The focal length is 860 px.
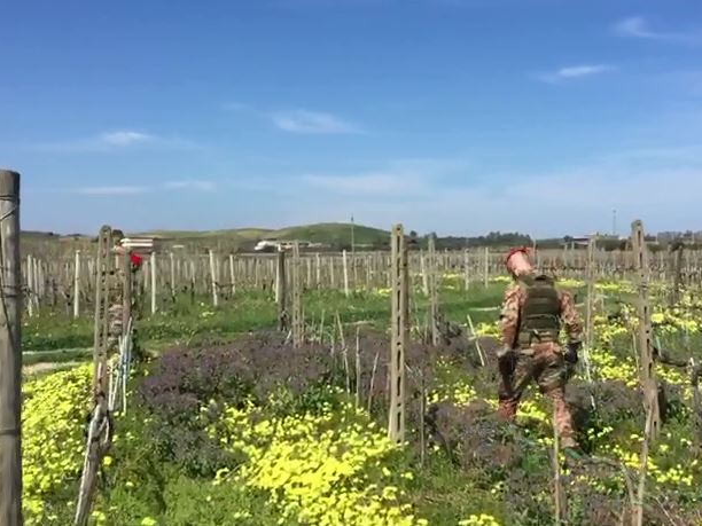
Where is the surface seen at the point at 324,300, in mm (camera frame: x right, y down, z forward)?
(-873, 1232, 28125)

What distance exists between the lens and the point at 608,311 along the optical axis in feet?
72.1

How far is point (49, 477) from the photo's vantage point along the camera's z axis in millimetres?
7998

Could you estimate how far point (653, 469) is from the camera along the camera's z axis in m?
7.51

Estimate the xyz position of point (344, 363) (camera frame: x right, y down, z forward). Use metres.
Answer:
(-0.08, 1.29, 11.01)

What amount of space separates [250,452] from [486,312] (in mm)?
17656

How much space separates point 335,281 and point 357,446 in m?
28.7

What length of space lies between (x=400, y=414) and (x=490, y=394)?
2707mm

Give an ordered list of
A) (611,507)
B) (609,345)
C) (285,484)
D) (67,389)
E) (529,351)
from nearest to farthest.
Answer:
1. (611,507)
2. (285,484)
3. (529,351)
4. (67,389)
5. (609,345)

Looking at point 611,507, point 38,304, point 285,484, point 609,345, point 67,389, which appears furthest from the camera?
point 38,304

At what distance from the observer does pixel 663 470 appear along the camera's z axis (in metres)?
7.80

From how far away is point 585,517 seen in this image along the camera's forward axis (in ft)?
19.7

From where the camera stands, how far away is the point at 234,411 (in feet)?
31.8

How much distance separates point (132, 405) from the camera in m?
10.6

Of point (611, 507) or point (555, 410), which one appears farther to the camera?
point (555, 410)

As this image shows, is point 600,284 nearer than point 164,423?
No

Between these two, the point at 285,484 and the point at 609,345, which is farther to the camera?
the point at 609,345

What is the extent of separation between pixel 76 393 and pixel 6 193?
757 cm

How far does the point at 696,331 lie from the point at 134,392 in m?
10.1

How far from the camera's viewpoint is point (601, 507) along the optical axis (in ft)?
19.8

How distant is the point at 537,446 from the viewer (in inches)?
303

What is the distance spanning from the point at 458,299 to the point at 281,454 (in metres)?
22.4

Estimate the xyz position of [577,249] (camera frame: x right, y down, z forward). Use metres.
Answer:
(12.15, -0.74, 45.95)
